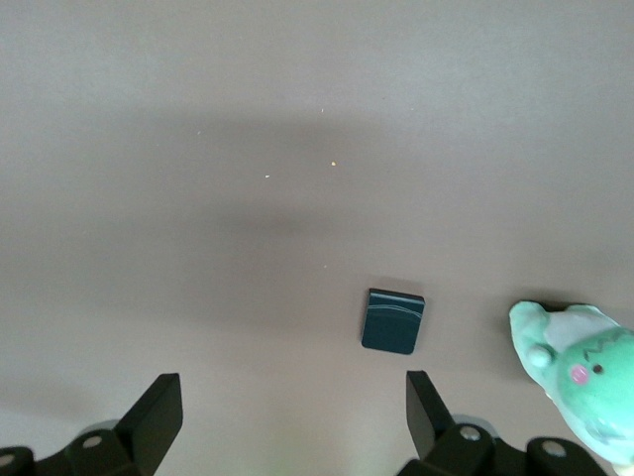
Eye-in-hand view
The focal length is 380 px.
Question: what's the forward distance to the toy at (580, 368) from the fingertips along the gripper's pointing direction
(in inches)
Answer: 7 in

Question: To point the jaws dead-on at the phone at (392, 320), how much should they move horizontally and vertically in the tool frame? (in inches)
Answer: right 4 in; down 3 in

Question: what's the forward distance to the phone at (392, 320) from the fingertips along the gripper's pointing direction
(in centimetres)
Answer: 33 cm

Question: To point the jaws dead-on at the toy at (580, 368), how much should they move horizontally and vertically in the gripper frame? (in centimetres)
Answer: right 25 cm; down 8 cm

